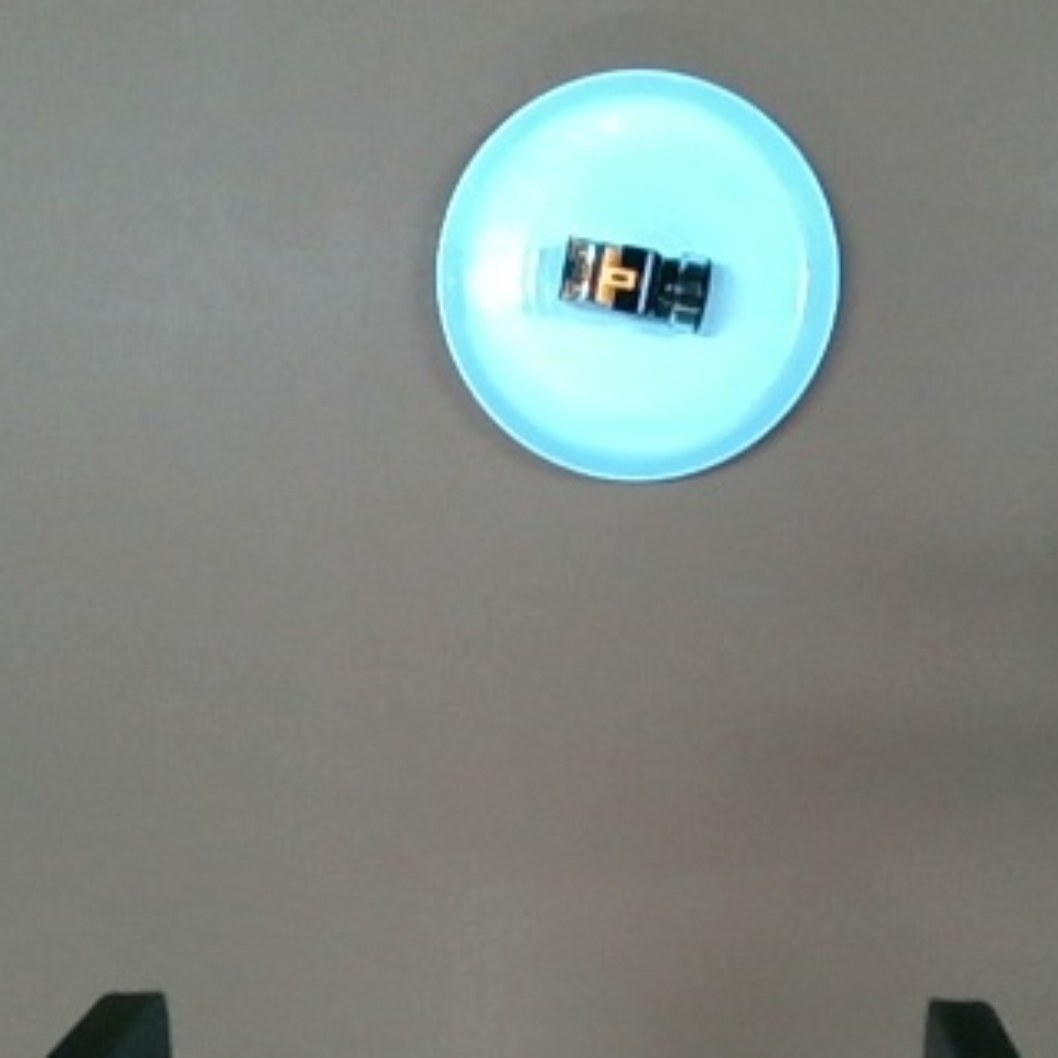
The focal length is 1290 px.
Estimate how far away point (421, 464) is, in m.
0.625
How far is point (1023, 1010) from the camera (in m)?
0.660
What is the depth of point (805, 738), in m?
0.641
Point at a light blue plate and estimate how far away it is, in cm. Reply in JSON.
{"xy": [659, 160], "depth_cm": 59.3}
